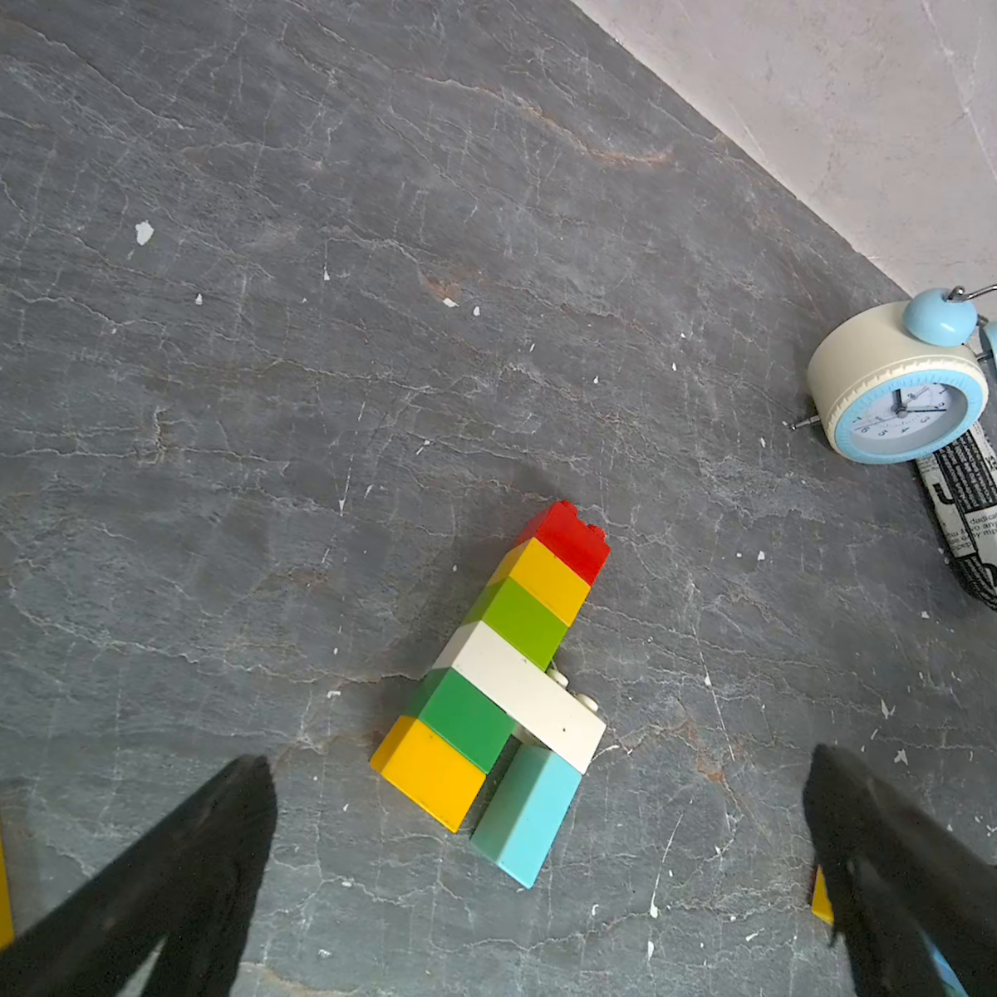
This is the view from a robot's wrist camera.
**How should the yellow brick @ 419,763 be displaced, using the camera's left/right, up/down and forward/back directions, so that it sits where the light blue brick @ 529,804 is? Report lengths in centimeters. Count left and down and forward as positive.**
-3.7, 1.8, 1.0

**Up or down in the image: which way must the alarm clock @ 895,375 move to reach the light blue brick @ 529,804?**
down

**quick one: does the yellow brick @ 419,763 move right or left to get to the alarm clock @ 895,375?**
right

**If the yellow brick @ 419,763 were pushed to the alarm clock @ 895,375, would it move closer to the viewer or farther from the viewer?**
farther

